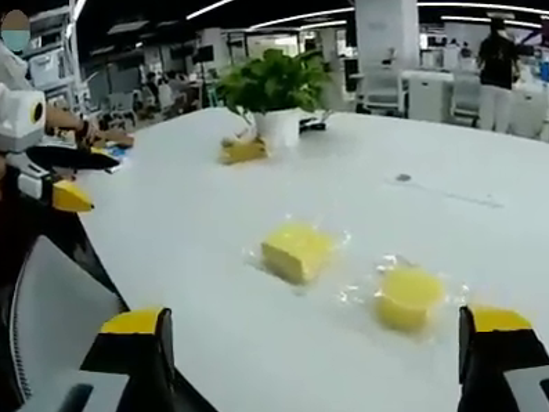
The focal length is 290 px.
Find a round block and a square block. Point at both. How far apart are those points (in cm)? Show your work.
Round block: pixel (408, 296), depth ~ 30.5 cm
Square block: pixel (299, 250), depth ~ 39.8 cm
Offset in the image plane ~ 13.4 cm
Depth offset = 39.8 - 30.5 = 9.3 cm
Straight-line distance = sqrt(offset in the image plane**2 + depth offset**2) = sqrt(13.4**2 + 9.3**2) = 16.3 cm
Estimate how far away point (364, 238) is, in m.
0.479
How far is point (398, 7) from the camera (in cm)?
458.7
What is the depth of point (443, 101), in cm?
295.7
